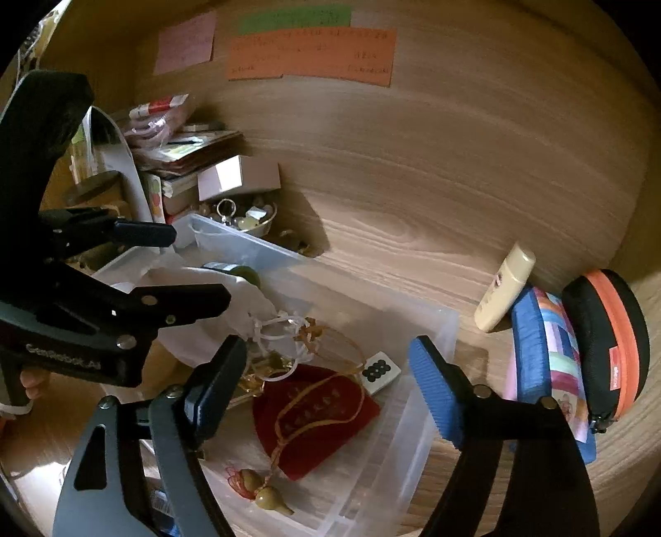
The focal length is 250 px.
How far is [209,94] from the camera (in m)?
0.255

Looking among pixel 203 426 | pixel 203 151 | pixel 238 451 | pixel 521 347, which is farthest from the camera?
pixel 203 151

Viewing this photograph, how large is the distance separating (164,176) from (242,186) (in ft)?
0.342

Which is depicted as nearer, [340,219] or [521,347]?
[521,347]

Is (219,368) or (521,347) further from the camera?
(521,347)

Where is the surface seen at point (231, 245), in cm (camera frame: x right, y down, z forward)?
(-8.4, -2.7, 21.5)

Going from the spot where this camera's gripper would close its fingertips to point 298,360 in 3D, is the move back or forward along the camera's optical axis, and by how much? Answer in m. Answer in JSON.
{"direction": "forward", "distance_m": 0.028}

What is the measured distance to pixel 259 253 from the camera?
0.202 metres

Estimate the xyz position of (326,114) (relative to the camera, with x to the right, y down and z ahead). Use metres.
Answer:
(0.000, -0.168, 0.228)

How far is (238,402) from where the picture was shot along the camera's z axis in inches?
6.19

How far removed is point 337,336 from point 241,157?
194mm

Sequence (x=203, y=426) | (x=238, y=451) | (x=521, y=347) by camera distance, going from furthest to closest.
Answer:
1. (x=521, y=347)
2. (x=238, y=451)
3. (x=203, y=426)

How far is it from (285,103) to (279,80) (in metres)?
0.030

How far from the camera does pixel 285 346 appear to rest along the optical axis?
0.506ft

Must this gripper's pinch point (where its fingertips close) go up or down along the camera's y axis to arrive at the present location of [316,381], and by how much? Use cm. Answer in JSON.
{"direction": "down", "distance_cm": 3.4}

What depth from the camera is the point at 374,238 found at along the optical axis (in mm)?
289

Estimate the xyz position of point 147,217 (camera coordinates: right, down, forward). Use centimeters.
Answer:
(-22.1, -7.2, 25.4)

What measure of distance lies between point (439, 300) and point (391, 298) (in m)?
0.143

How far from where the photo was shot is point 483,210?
217mm

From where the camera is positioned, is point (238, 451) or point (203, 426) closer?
point (203, 426)

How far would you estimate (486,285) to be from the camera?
25.7 cm

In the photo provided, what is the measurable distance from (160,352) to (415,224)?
0.265 meters

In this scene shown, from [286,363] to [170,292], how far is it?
0.093 metres

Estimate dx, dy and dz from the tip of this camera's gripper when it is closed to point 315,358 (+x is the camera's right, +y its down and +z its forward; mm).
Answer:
(-11, 32, 73)

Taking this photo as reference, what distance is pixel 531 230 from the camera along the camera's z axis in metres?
0.201

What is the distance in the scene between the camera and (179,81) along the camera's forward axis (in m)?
0.253

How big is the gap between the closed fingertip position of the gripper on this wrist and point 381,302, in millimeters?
59
